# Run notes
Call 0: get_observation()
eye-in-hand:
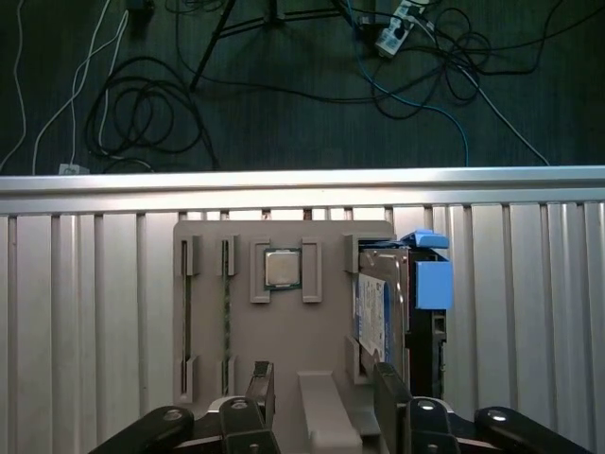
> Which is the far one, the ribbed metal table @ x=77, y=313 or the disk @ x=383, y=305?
ribbed metal table
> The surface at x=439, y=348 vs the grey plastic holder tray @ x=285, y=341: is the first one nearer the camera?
Yes
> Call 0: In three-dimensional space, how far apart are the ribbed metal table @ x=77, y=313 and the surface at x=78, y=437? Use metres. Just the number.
0.114
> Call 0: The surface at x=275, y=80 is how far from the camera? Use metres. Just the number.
1.222
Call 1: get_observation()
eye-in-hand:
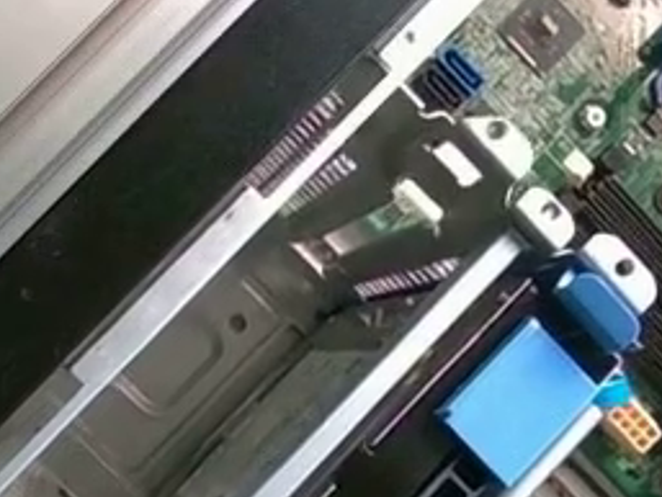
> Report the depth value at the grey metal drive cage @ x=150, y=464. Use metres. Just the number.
0.330
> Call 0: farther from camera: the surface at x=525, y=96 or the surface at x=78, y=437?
surface at x=525, y=96
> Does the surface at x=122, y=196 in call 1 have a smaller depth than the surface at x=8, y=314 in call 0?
Yes
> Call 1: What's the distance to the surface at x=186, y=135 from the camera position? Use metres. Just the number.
0.171
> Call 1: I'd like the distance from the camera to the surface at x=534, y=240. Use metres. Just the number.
0.203
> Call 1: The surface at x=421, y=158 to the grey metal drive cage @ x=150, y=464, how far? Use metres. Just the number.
0.161
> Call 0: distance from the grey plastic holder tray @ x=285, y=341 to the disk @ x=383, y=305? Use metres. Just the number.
0.131
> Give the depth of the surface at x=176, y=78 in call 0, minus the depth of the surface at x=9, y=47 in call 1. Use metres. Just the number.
0.874
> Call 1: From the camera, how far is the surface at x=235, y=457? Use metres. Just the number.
0.278
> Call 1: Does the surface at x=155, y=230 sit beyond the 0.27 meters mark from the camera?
No
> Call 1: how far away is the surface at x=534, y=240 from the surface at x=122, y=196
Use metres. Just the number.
0.081
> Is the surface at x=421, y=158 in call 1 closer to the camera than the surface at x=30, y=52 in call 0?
Yes
